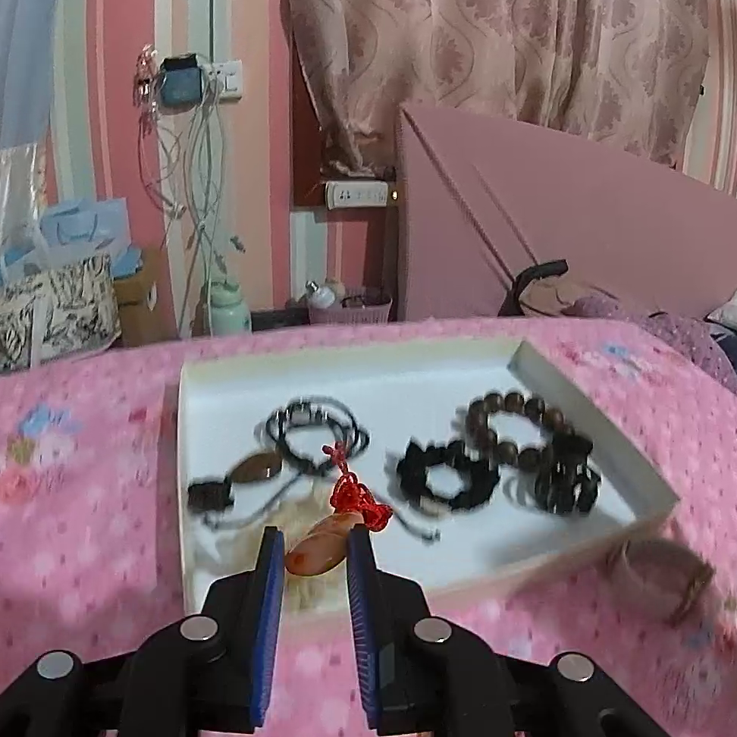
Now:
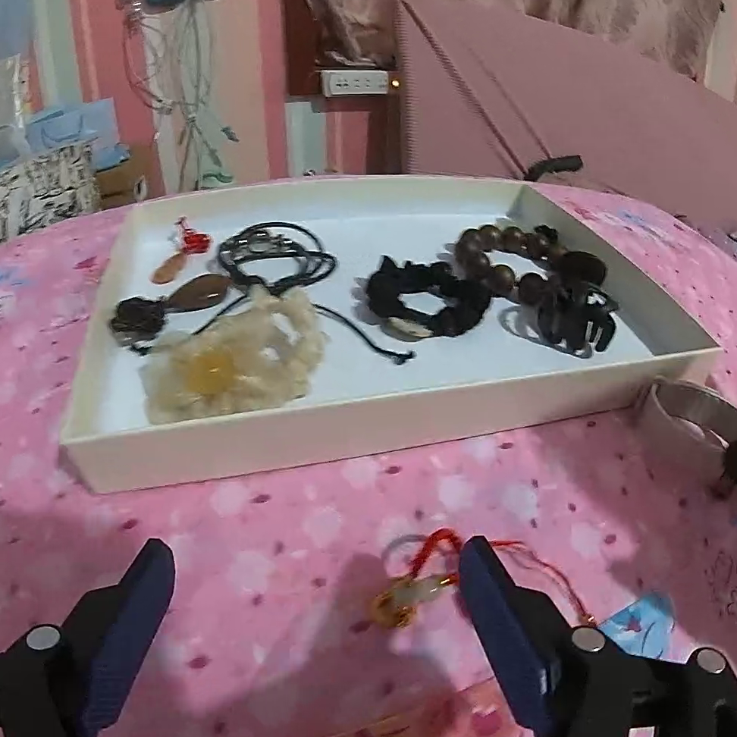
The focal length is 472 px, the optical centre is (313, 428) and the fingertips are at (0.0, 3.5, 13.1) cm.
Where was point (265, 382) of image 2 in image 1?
[332, 579]
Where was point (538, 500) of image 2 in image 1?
[532, 647]
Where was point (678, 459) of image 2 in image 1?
[639, 603]
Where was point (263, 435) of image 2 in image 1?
[341, 619]
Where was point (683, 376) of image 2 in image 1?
[648, 532]
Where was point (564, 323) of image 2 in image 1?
[557, 493]
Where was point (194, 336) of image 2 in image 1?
[259, 514]
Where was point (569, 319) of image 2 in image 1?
[561, 490]
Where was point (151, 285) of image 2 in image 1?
[210, 454]
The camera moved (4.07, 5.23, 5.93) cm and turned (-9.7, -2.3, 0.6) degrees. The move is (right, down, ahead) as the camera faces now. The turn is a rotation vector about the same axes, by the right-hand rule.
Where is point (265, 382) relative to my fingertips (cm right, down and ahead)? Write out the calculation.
Same point in image 1: (332, 579)
Lens distortion: small
Without the rotation = (332, 579) rotated by (9.7, 2.3, -0.6) degrees = (351, 495)
Disparity in y = 495 − 382 = 113 px
Pixels from centre = 495 − 428 = 67 px
Depth = (focal length × move down − pixels from centre × move ahead) ÷ disparity = (472 × 5.23 − 67 × 5.93) ÷ 113 = (2468.56 − 397.31) ÷ 113 = 2071.25 ÷ 113 = 18.3 cm
Right of the camera = (x − centre x) × depth ÷ focal length = (265 − 313) × 18.3 ÷ 472 = -1.9 cm
Down from the camera = (y − centre y) × depth ÷ focal length = (382 − 428) × 18.3 ÷ 472 = -1.8 cm
From the fingertips = (right, down, depth) − fingertips = (-1.9, -1.8, 18.3) − (0.0, 3.5, 13.1) = (-1.9, -5.3, 5.2) cm
Is that point where the fingertips would close? no
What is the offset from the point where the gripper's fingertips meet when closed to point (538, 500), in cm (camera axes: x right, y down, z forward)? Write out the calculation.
Same point in image 1: (532, 647)
Lens distortion: too large to triangulate
Depth by eye ≈ 17.0 cm
Right of the camera ≈ 8.9 cm
Down from the camera ≈ 2.8 cm
From the fingertips = (right, down, depth) − fingertips = (8.9, 2.8, 17.0) − (0.0, 3.5, 13.1) = (8.9, -0.7, 3.9) cm
Is that point where the fingertips would close? no
